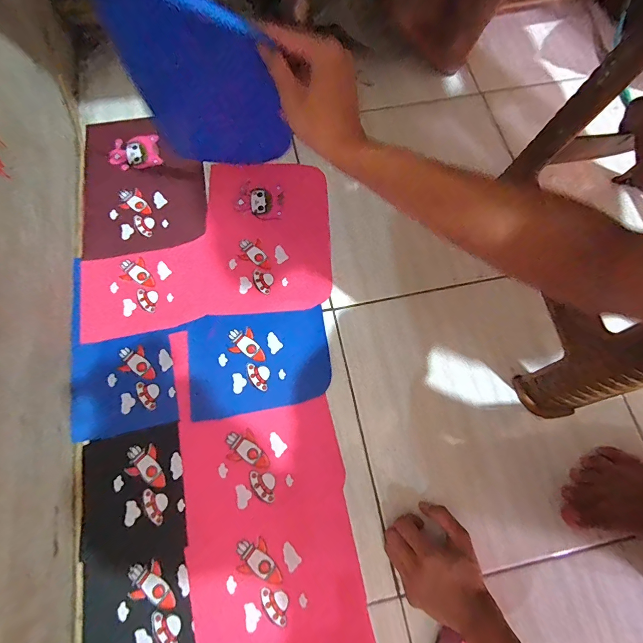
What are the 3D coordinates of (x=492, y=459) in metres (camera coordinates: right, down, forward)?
(0.244, 0.197, 0.524)

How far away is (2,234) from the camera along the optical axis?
45.8 centimetres

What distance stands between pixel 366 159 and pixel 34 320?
48.0 centimetres

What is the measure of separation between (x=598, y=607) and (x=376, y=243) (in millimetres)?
590

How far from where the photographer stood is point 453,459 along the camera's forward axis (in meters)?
0.525

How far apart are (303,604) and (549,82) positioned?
40.68 inches

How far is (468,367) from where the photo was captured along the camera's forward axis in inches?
22.15

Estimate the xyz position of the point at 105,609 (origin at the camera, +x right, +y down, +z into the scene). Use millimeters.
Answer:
(-278, 371, 471)

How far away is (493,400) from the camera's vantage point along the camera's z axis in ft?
1.793

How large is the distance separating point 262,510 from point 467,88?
0.900 meters

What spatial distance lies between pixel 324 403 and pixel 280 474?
117 mm

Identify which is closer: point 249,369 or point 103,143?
point 249,369

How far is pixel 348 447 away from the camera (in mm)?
527

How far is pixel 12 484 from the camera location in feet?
1.339

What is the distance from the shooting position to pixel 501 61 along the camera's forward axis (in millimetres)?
757

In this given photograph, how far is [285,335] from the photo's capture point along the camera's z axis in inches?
22.92

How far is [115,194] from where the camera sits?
662mm

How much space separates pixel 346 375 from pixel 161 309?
0.317m

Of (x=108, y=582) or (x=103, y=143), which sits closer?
(x=108, y=582)

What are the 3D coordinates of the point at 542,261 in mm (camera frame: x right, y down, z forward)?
(195, -53, 322)

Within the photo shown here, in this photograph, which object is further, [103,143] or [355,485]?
[103,143]
